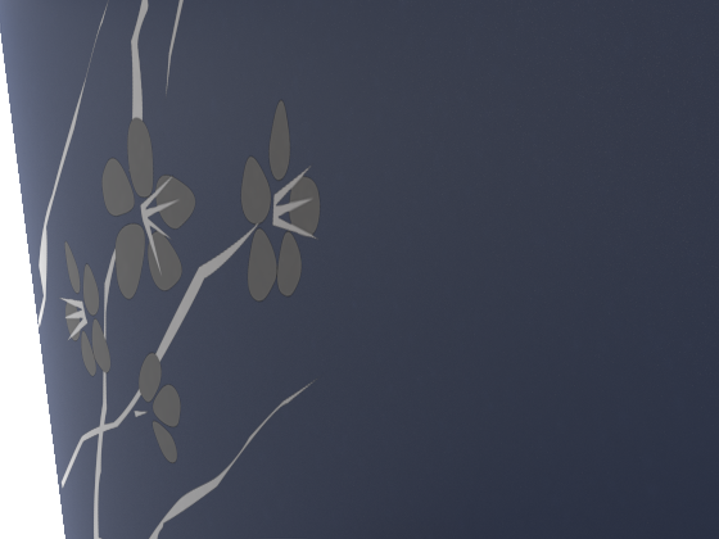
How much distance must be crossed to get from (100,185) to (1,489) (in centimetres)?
171

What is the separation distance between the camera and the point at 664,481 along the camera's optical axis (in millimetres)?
2339

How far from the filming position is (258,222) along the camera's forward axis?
3.61m

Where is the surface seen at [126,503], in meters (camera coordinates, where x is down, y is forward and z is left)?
(0.92, 4.69, 0.91)

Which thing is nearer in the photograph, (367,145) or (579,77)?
(579,77)

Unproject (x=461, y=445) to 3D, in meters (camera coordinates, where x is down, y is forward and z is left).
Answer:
(0.44, 2.88, -0.26)

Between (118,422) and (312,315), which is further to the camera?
(118,422)

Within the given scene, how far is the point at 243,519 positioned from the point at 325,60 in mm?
1591

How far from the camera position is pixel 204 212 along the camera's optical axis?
3.90 m

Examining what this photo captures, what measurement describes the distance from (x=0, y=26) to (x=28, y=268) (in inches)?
45.6

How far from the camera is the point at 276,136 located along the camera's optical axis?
3.47 meters

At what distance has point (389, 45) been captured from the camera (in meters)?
2.95

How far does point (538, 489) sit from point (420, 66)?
3.53ft

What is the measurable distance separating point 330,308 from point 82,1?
201cm

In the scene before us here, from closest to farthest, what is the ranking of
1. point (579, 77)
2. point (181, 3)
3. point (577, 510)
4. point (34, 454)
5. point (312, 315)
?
1. point (579, 77)
2. point (577, 510)
3. point (312, 315)
4. point (181, 3)
5. point (34, 454)

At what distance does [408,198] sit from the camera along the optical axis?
295 cm

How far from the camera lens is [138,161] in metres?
4.30

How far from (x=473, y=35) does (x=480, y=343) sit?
75cm

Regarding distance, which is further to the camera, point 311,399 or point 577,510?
point 311,399

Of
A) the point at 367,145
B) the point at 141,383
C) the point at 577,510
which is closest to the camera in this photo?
the point at 577,510

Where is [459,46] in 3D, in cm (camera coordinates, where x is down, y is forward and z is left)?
(-54, 273, -24)

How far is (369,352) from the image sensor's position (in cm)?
318

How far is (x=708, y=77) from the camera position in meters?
2.13
